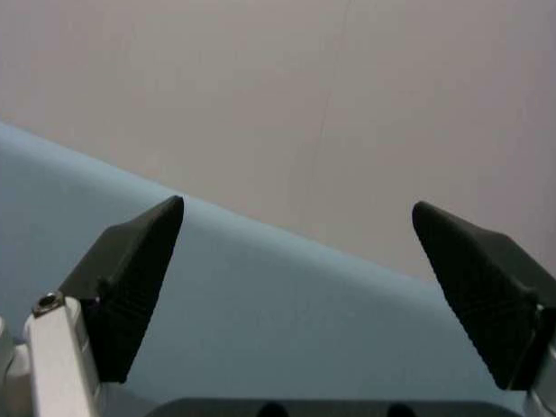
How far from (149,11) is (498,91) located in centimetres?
91.4

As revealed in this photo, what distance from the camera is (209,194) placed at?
75.2cm

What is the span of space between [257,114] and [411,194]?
425mm

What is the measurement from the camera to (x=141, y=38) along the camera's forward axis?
754 millimetres

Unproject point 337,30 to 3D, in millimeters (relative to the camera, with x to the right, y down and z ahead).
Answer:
(153, -343, 751)

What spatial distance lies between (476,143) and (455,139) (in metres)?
0.05

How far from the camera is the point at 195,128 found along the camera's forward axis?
753mm

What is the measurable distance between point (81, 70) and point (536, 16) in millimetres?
1167

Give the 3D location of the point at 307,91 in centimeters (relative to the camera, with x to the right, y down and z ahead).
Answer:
(7.7, -22.7, 75.5)

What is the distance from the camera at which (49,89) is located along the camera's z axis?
75.4cm

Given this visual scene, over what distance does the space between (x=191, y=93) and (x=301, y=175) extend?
327 millimetres

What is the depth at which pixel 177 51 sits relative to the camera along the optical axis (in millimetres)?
754

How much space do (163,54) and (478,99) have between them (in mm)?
816

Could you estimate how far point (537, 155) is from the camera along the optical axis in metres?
0.74

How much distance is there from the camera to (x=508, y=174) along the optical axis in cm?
74.4

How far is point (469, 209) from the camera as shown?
0.74 m

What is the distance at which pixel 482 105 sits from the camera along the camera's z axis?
0.75 metres

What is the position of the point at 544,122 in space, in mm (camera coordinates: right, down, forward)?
(675, -164, 743)
